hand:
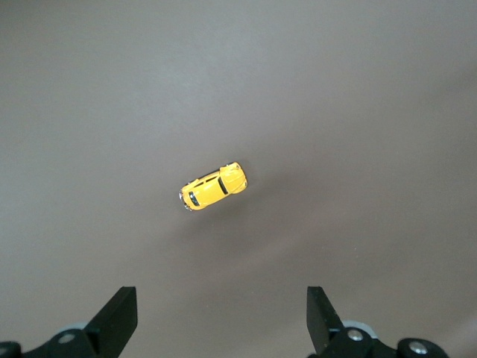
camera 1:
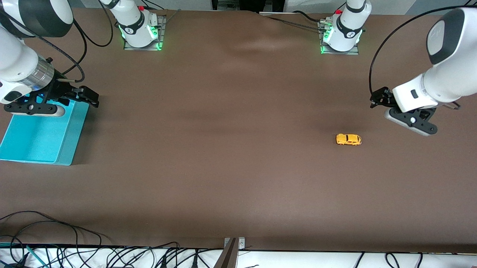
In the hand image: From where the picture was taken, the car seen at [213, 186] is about 44.3 centimeters away.
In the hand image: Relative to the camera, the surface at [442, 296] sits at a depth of 55.8 centimeters.
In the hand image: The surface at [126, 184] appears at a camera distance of 46.4 centimeters.
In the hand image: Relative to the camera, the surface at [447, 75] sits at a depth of 45.7 centimeters.
